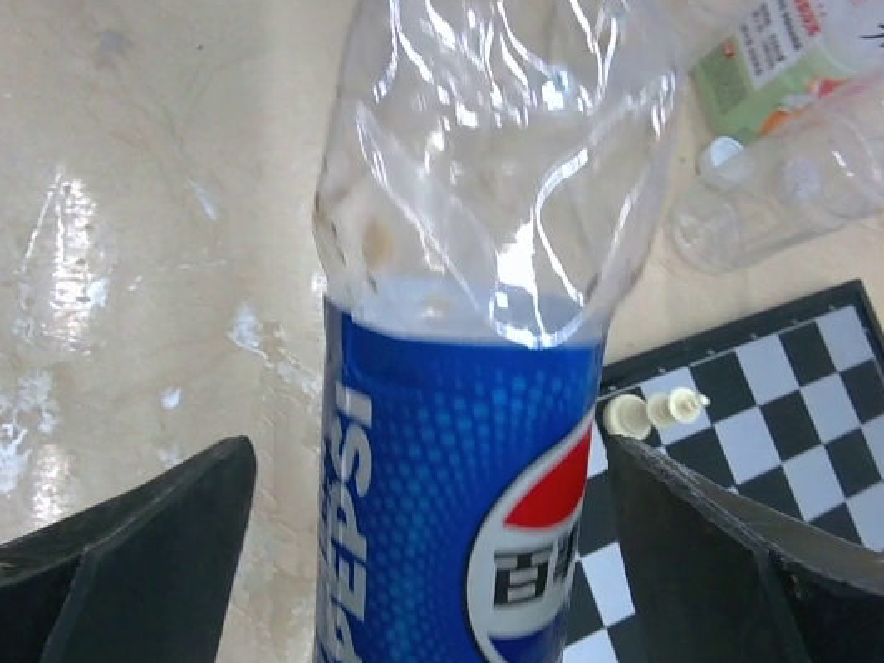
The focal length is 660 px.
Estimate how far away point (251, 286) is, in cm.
32.5
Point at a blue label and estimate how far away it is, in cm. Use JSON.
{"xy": [457, 442], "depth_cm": 9.3}
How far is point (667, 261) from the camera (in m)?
0.407
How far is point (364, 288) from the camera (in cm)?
9.1
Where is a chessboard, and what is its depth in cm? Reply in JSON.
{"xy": [808, 429], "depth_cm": 38.8}
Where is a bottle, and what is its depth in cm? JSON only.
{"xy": [844, 163], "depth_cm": 30.0}
